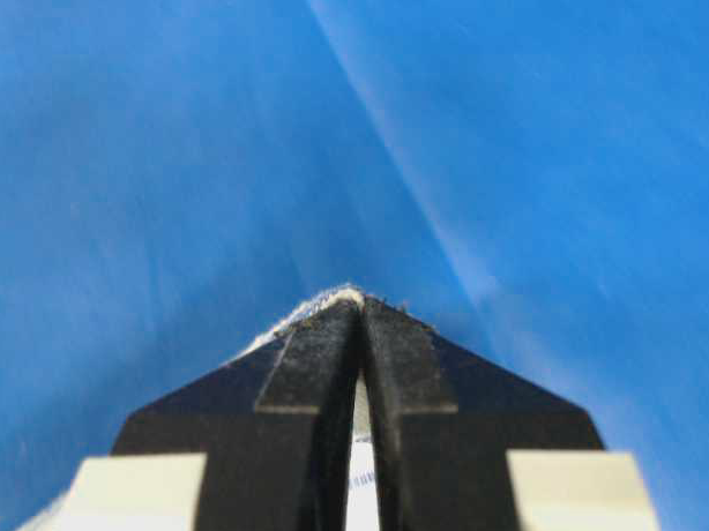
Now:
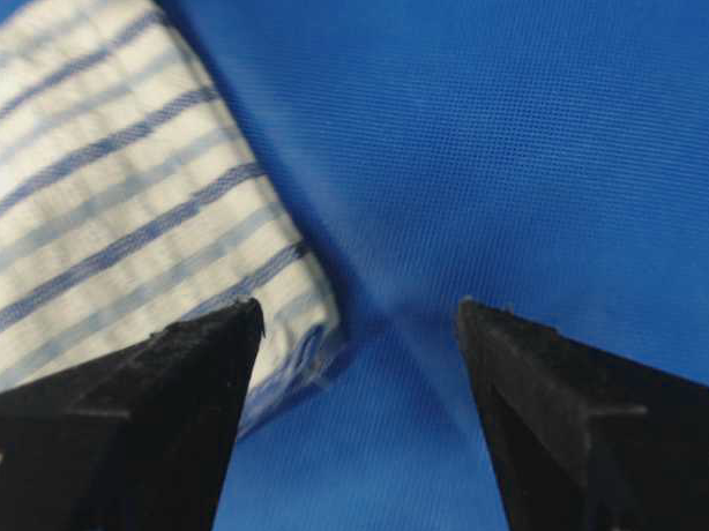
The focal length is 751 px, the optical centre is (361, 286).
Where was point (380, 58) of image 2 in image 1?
[570, 255]
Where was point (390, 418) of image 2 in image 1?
out of view
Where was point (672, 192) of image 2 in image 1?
out of view
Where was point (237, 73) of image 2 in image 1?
[451, 252]
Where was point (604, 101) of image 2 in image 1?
out of view
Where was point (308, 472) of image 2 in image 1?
out of view
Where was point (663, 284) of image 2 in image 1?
out of view
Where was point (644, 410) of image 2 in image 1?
on the gripper
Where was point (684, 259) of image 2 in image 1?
out of view
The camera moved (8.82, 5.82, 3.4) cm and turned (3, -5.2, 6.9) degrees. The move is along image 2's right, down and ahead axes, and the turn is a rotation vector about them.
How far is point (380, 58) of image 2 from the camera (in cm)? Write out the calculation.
Same point in image 1: (570, 255)
Lens distortion: small
With the camera's turn undone = (570, 255) rotated by (-3, 5.2, -6.9) degrees = (642, 264)
Parallax in x = 642 - 380 = 262 px
Pixels from centre = 642 - 361 = 281 px
Depth = (focal length · move right - pixels from centre · move ahead) / parallax = (751 · 8.82 - 281 · 3.4) / 262 = (6623.82 - 955.4) / 262 = 5668.42 / 262 = 21.6 cm
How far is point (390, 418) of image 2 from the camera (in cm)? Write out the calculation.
Same point in image 1: out of view, so can't triangulate
Depth by eye ≈ 19.6 cm
